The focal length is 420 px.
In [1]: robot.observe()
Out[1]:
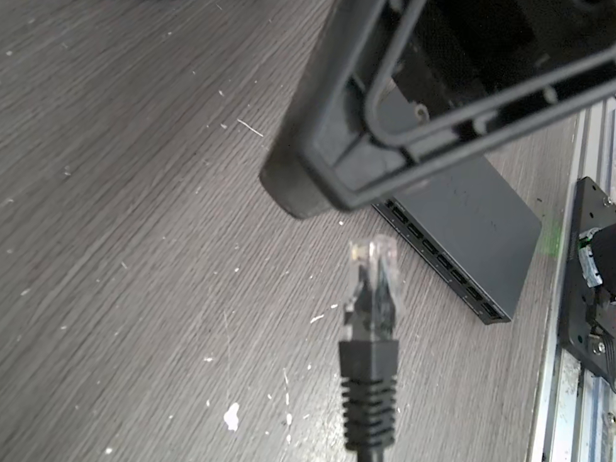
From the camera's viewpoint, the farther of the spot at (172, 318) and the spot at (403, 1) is the spot at (172, 318).
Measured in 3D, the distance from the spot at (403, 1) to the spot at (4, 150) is 19.6 cm.
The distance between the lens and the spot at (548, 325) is 32.4 cm.
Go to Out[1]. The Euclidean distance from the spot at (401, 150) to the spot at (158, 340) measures 16.1 cm.
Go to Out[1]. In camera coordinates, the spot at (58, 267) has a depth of 19.7 cm.
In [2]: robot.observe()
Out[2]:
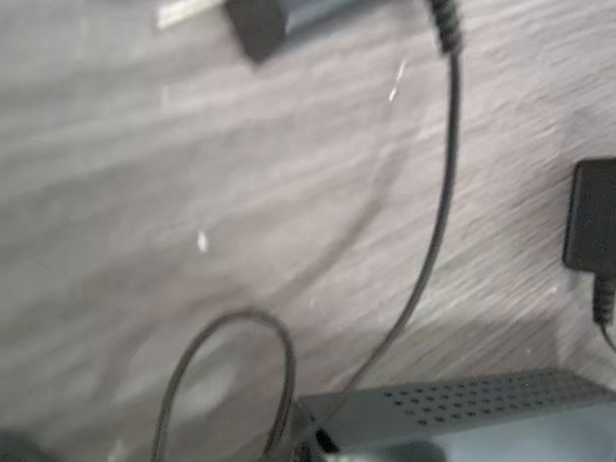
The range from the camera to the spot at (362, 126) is 10.4 cm.
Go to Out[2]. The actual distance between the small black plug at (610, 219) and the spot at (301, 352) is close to 10.5 cm.
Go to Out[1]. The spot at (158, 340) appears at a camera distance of 20.1 cm.
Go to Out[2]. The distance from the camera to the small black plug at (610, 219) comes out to 12.4 cm.
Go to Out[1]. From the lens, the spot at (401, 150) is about 7.8 cm away.
